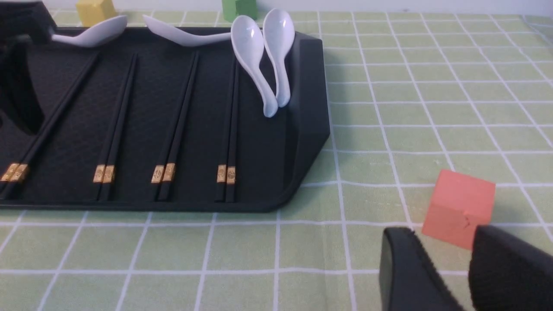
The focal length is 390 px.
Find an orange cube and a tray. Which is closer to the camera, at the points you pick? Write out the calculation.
Orange cube: pixel (457, 207), depth ≈ 26.7 cm
Tray: pixel (302, 129), depth ≈ 32.8 cm
Depths: 26.7 < 32.8
Closer to the camera: orange cube
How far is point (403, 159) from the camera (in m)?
0.35
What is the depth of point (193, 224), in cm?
30.3
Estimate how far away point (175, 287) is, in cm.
26.4
